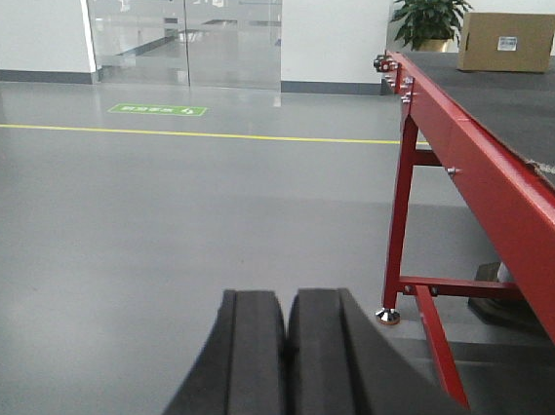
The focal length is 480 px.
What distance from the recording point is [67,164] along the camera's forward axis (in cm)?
270.6

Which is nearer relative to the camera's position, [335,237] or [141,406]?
[141,406]

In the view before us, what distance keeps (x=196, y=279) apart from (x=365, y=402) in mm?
1684

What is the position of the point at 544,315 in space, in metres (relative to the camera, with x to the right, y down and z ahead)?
(0.270, 0.109, 0.499)

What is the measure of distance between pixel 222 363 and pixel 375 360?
0.096ft

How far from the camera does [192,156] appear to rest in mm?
2858

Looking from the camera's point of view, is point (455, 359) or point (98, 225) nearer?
point (455, 359)

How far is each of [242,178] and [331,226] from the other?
66.7 centimetres

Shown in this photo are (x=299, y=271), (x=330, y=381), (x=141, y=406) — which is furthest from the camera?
(x=299, y=271)

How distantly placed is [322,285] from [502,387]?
620 mm

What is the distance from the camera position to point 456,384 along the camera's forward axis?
115.9 cm

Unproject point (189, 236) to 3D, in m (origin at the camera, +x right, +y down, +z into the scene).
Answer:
(-0.359, 0.118, 2.006)

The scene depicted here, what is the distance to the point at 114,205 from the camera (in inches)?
88.86

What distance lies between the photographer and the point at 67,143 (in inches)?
118.83

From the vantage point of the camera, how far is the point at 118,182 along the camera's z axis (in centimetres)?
249.3

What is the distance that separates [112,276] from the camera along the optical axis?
5.704ft

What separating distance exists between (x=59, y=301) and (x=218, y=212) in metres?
0.789

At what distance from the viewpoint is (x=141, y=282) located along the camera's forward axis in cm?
170.4

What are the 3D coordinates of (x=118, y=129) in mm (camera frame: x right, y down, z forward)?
(-1082, -536, 3336)

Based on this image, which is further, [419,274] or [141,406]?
[419,274]

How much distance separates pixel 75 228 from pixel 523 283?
6.110 feet

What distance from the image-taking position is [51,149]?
114.93 inches

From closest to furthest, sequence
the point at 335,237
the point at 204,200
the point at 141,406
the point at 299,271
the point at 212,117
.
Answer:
the point at 141,406
the point at 299,271
the point at 335,237
the point at 204,200
the point at 212,117
